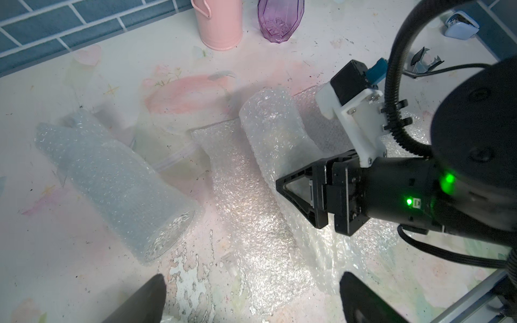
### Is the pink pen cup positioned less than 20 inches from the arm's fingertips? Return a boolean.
True

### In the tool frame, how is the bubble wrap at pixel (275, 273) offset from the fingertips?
Right by 1.4 inches / down by 6.9 inches / forward by 5.0 inches

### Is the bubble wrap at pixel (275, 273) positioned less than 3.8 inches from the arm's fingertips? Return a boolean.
False

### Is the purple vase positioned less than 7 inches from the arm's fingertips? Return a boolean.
False

